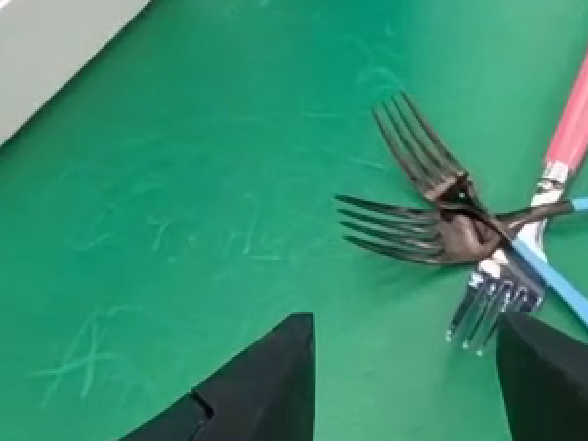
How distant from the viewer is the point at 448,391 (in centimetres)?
21.1

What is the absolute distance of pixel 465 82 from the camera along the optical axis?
0.959 feet

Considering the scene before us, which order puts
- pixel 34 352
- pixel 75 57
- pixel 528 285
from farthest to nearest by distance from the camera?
1. pixel 75 57
2. pixel 34 352
3. pixel 528 285

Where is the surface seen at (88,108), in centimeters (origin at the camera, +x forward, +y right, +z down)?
(31.9, -9.9, -5.4)

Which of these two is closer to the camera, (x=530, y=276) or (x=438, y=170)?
(x=530, y=276)

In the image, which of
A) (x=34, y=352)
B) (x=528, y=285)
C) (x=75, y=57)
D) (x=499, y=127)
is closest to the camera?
(x=528, y=285)

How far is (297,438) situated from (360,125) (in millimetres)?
215

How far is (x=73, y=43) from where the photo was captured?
1.048 ft

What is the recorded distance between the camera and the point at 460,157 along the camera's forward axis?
0.27 meters

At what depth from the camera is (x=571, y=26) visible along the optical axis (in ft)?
1.00

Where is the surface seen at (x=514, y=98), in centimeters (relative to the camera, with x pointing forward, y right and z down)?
(28.2, 10.1, -5.6)

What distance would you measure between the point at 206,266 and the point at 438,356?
0.320 feet

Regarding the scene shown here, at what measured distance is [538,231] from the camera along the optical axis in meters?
0.24

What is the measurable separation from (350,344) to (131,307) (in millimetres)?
87

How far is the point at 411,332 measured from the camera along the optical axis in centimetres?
22.6

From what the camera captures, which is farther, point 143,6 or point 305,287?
point 143,6

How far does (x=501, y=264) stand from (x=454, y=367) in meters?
0.04

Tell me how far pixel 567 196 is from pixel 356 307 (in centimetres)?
9.8

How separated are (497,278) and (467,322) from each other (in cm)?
2.1

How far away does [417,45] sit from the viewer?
31.1cm

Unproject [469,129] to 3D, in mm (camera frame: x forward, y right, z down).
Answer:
(275, 78, -40)

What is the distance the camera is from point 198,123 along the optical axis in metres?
0.30

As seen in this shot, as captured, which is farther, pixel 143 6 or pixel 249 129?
pixel 143 6
